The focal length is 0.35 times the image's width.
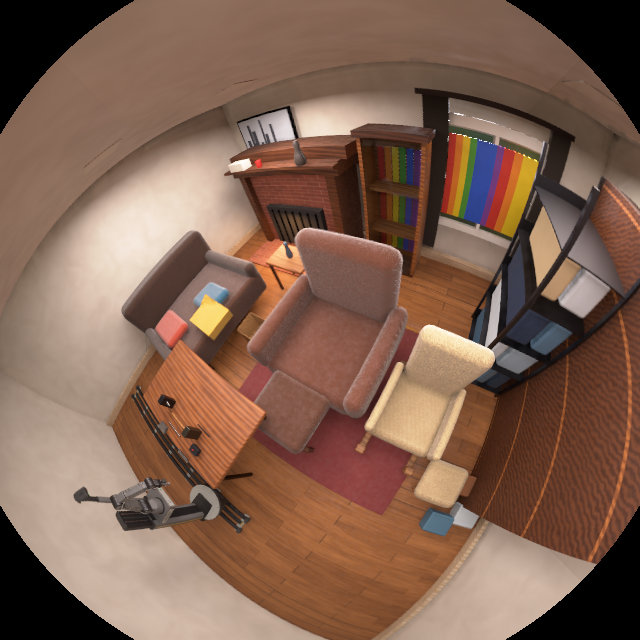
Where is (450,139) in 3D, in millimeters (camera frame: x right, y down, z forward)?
(1344, -1859, 1475)

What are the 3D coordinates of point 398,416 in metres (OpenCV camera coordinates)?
(0.649, 0.798, 1.647)

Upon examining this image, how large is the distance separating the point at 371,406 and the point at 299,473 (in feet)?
3.435

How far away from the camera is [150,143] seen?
1.805m

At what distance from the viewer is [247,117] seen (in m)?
2.426

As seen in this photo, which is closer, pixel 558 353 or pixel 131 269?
pixel 558 353

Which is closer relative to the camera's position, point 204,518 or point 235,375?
point 204,518

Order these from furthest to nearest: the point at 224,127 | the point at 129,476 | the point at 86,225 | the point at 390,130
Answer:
the point at 224,127, the point at 129,476, the point at 86,225, the point at 390,130

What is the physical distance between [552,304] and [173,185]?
4.574 m

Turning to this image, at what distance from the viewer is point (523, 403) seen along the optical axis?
127.4 centimetres

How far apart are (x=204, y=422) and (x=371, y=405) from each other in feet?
5.413

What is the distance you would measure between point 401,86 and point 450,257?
8.022ft

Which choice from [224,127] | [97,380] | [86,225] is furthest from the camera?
[224,127]

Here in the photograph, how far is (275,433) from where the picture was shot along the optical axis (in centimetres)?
170.0

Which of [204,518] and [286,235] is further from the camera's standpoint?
[286,235]

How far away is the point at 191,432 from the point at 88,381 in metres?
2.800

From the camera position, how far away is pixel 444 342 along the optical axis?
3.634 ft

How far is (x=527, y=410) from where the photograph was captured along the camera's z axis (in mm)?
1164

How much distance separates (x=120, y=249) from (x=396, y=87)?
408.2cm

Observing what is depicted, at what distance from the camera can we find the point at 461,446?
171.5 centimetres

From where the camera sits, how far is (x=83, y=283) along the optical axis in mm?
1816

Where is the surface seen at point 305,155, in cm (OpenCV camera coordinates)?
(-17.0, -193.2, 212.0)

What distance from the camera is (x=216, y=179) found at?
3093mm
